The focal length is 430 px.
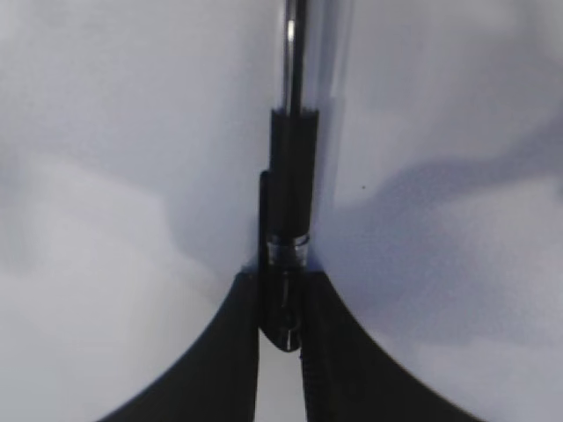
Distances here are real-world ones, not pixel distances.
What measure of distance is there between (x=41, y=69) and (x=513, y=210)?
0.112 meters

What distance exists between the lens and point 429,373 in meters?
0.129

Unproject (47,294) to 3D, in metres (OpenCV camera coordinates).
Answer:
(-0.068, 0.029, 0.125)

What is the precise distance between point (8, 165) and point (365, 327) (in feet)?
0.336

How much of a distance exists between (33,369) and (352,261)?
0.109 metres

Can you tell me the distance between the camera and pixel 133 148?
10.2cm

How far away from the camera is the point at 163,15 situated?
0.088 m

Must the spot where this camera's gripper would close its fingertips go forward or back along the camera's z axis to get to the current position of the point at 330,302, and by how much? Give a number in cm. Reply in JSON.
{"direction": "back", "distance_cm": 2.5}

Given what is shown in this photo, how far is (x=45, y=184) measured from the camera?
0.108 m

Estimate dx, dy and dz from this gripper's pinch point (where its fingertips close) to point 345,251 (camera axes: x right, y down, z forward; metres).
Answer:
(0.017, -0.011, -0.009)

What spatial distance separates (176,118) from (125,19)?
2.2 cm

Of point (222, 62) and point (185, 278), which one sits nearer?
point (222, 62)

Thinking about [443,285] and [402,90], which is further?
[443,285]

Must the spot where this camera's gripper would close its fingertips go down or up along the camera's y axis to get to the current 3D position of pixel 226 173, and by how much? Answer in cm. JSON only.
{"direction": "up", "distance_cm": 3.0}

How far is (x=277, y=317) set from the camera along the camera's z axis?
113mm

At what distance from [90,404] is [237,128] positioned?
0.370ft

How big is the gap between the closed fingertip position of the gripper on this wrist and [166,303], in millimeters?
33

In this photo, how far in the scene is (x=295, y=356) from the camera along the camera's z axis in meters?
0.130

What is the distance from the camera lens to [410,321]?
0.121 metres

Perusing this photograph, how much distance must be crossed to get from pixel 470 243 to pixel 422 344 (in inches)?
1.38

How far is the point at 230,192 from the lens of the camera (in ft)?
0.347

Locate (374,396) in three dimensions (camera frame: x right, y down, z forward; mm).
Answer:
(14, 30, 65)

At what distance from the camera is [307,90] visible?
3.66 inches

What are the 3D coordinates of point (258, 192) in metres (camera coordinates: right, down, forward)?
(-0.006, -0.001, 0.105)
